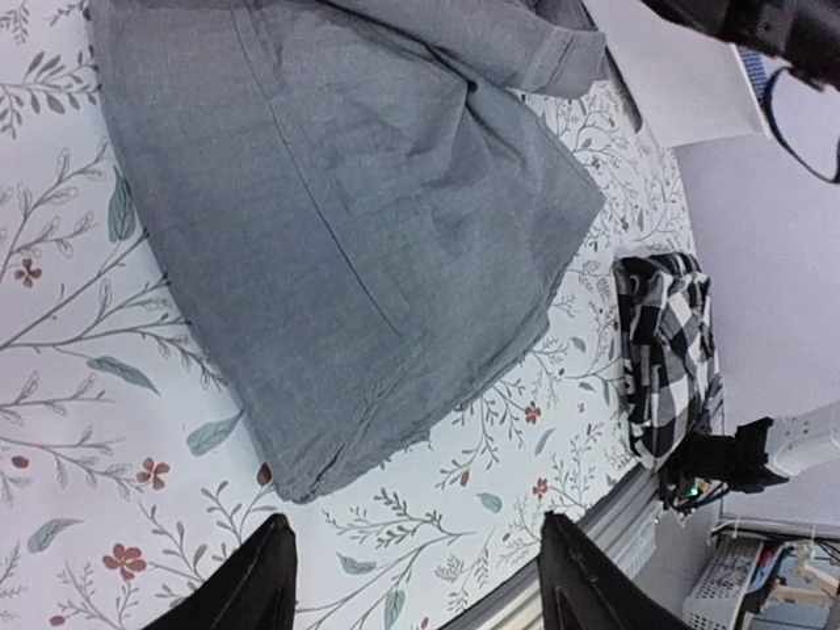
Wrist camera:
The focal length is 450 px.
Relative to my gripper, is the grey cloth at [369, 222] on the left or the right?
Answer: left
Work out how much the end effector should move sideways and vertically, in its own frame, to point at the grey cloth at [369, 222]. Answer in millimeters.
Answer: 27 mm left; 26 mm up
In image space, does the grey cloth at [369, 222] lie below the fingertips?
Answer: no
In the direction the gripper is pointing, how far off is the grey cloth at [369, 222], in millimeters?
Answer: 179 mm
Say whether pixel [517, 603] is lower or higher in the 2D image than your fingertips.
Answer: lower
